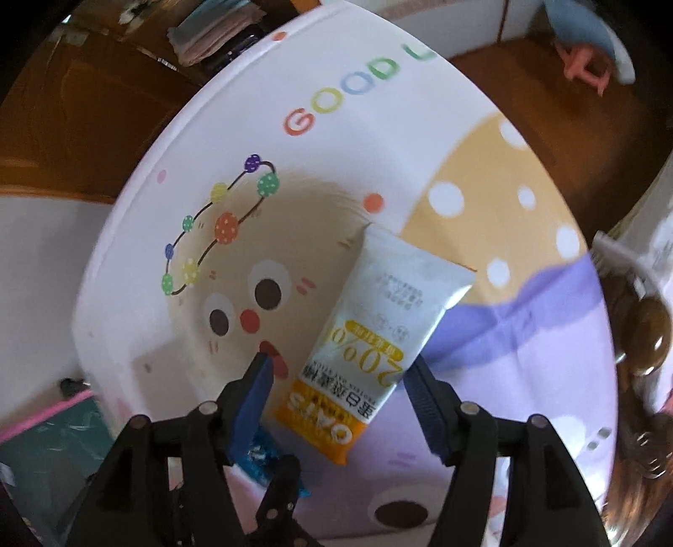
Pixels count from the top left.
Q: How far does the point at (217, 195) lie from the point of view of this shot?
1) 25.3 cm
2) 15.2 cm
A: 2)
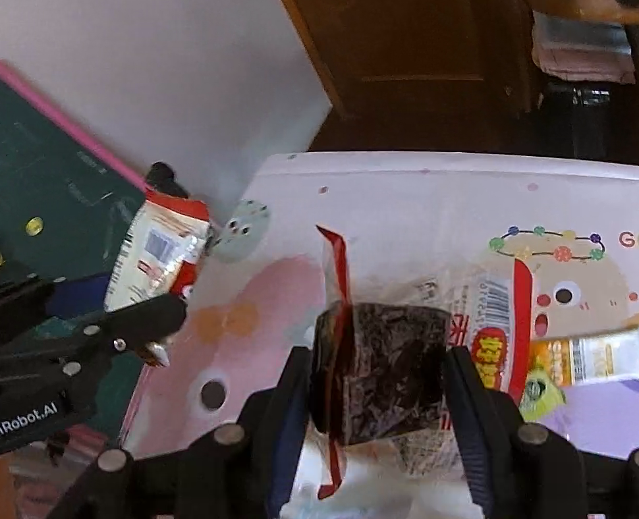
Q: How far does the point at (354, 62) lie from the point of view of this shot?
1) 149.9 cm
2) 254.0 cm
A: 1)
